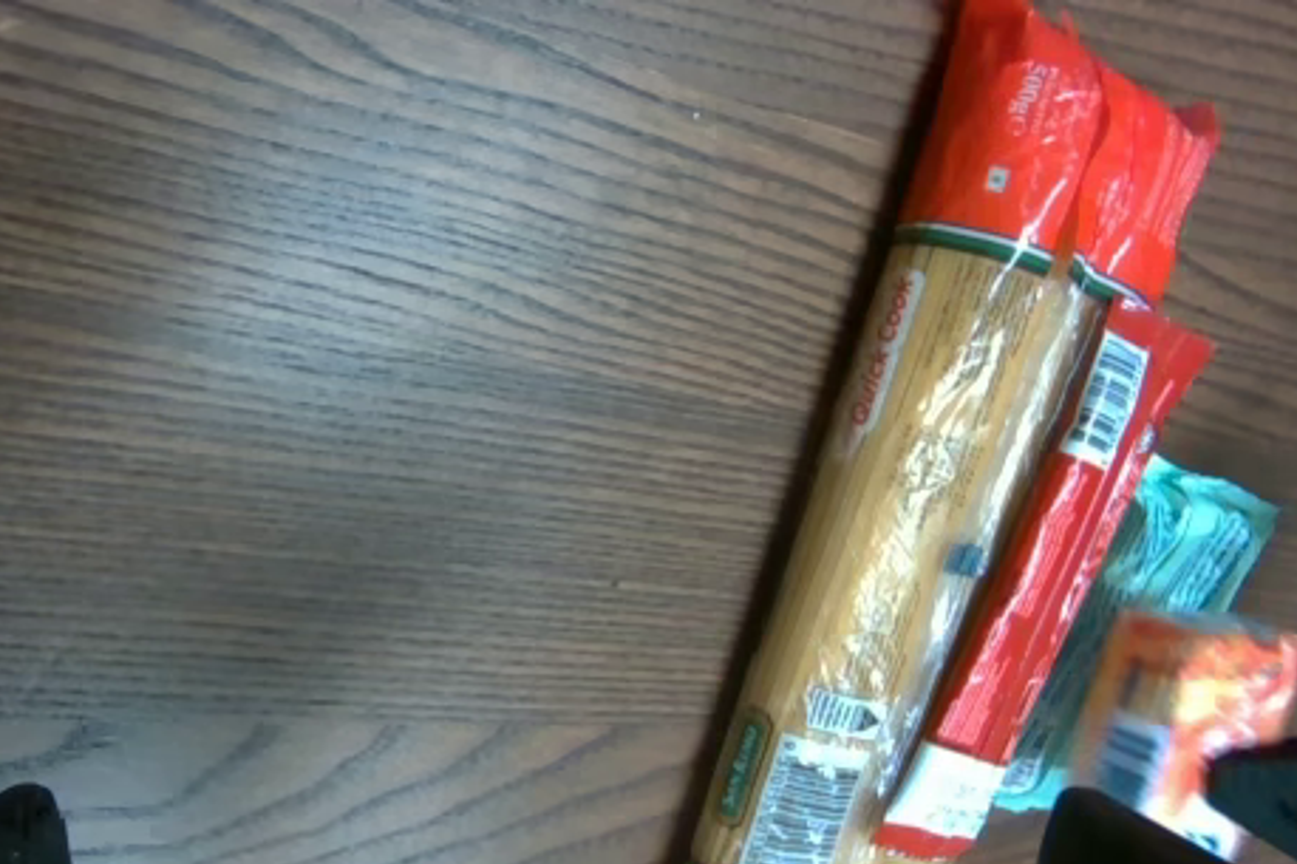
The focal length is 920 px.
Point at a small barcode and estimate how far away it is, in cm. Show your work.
Location: (1111, 395)
Endpoints: (1086, 459), (1131, 343)
Size in the image = √((1131 - 1086)² + (459 - 343)²) = 124 px
Physical size ≈ 3.2 cm
Depth = focal length × physical size / size in the image = 920 × 3.2 / 124 = 23.7 cm
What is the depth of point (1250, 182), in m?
0.295
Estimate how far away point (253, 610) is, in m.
0.210
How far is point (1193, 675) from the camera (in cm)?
25.3
